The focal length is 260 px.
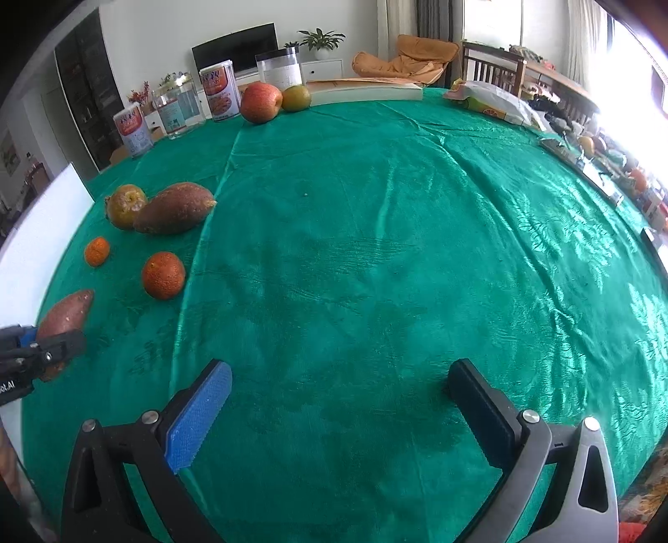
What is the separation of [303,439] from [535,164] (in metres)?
0.362

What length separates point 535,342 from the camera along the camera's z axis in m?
0.109

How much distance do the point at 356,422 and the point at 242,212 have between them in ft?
0.558

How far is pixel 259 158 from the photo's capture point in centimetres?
24.6

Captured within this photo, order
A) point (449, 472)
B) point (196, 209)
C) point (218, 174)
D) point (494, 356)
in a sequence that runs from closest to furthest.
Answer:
point (449, 472), point (494, 356), point (196, 209), point (218, 174)

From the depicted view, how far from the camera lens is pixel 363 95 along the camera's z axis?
0.347 meters

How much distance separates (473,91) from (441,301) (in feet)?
1.370

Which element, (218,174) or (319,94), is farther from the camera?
(319,94)

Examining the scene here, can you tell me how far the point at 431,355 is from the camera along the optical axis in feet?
0.377

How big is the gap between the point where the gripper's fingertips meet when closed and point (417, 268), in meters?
0.067

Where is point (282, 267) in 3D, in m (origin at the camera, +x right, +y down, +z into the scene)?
(-0.033, -0.011, 0.153)

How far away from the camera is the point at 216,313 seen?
13.8 centimetres

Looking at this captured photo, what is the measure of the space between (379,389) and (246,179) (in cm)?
21.6

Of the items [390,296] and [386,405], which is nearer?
[386,405]

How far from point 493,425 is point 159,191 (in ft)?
1.192

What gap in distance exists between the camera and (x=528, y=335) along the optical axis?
0.113 meters

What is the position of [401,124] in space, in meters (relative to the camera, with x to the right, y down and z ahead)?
(0.083, -0.209, 0.276)

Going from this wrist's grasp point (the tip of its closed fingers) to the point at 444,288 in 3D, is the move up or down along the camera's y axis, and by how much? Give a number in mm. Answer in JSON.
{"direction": "up", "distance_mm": 35}

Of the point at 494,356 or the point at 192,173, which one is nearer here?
the point at 494,356

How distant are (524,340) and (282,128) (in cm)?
35.2

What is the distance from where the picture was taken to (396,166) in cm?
21.2

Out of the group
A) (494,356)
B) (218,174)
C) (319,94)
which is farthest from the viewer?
(319,94)

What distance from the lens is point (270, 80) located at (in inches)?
13.63

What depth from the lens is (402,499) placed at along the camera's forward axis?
7.8 cm

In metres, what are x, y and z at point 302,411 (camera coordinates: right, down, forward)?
(-0.016, 0.056, 0.105)

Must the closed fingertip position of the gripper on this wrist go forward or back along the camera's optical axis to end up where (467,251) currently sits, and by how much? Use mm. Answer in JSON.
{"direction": "forward", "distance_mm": 20}

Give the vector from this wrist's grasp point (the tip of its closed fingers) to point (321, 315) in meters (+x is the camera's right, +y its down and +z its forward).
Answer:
(-0.009, -0.021, 0.003)
